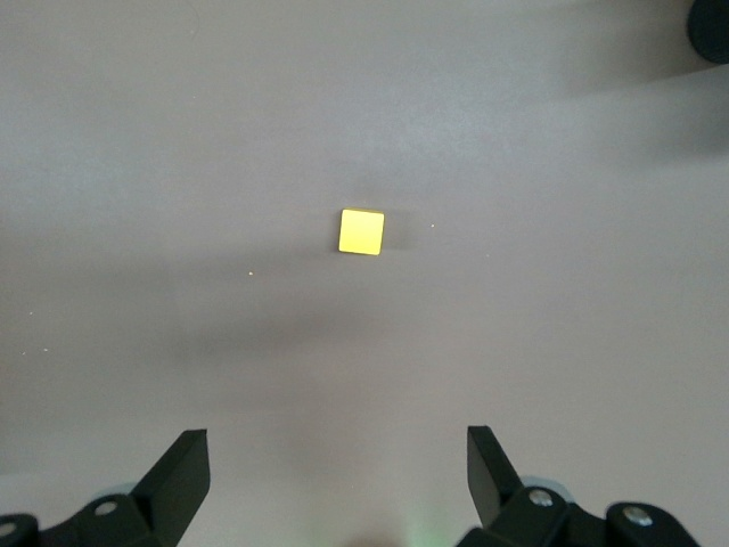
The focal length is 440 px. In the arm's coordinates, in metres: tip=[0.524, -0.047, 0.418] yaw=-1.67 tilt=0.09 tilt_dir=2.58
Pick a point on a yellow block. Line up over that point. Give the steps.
Yellow block: pixel (360, 236)
Going straight down, the gripper lands at: (368, 257)
Error right in the picture ≈ -0.007 m
Error up in the picture ≈ 0.033 m
Picture right, in the arm's axes = (cos(yaw), sin(yaw)) = (cos(-1.67), sin(-1.67)) = (-0.099, -0.995)
Picture up, in the arm's axes = (-sin(yaw), cos(yaw)) = (0.995, -0.099)
Move = error right · picture right + error up · picture up = -0.007 · (-0.099, -0.995) + 0.033 · (0.995, -0.099) = (0.034, 0.004) m
New position = tip + move = (0.524, -0.047) + (0.034, 0.004) = (0.558, -0.043) m
Length of the move = √(0.034² + 0.004²) = 0.034 m
Lined up before the move (within 0.02 m)? 0.034 ≥ 0.02, so no
